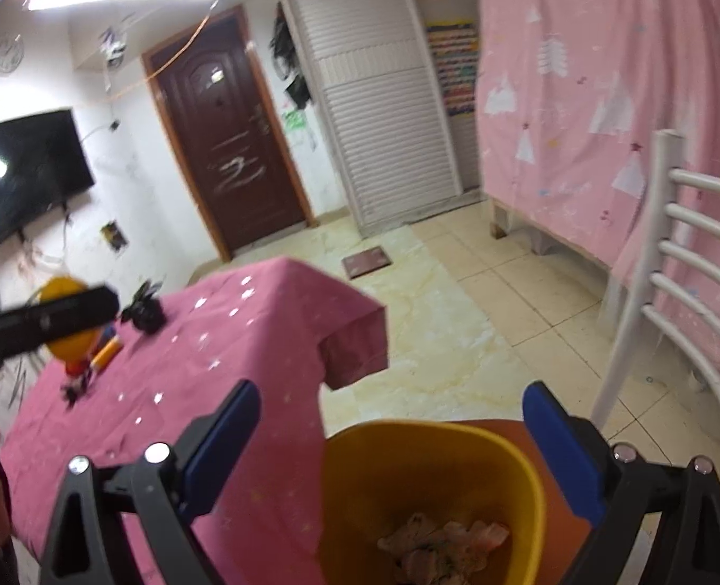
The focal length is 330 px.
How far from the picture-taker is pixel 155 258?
2078 mm

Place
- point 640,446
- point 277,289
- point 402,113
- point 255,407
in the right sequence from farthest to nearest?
point 402,113 > point 640,446 > point 277,289 > point 255,407

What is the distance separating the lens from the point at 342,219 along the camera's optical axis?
264.5 cm

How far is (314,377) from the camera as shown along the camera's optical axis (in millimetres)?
321

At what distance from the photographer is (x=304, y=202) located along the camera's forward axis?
8.525 feet

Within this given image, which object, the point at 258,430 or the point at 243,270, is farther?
the point at 243,270

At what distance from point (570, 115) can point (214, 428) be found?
4.226 ft

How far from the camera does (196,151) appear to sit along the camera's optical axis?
2.260m

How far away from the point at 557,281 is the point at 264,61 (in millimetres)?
2458

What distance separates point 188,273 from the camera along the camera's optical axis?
2.558 m

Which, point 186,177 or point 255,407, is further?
point 186,177

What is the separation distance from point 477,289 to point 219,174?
2.191 meters

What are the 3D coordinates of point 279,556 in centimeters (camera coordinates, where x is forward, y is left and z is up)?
(15.2, 5.6, -16.6)

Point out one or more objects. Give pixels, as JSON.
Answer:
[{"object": "white chair", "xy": [714, 303]}]

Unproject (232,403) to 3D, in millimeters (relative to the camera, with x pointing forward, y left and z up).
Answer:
(93, 41, -34)

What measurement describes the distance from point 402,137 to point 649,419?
1949mm

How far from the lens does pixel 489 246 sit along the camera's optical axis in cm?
166.2

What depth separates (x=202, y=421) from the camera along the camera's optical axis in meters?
0.082
